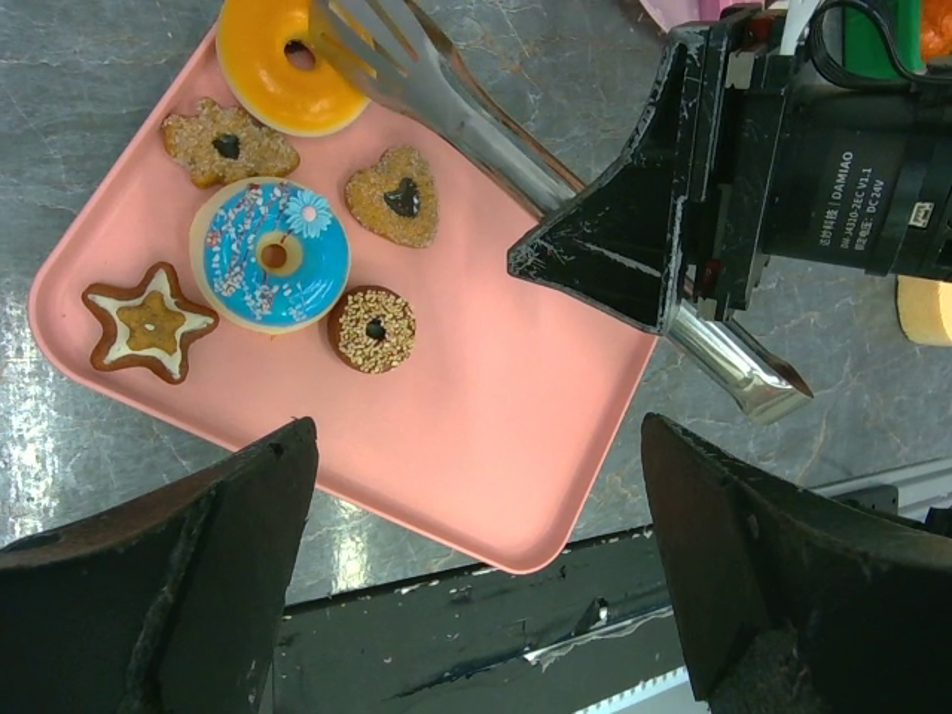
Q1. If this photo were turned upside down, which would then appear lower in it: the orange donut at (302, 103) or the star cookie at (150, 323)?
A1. the orange donut

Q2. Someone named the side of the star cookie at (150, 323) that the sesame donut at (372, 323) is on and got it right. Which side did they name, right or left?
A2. right

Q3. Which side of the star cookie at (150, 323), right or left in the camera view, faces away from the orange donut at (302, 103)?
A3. left

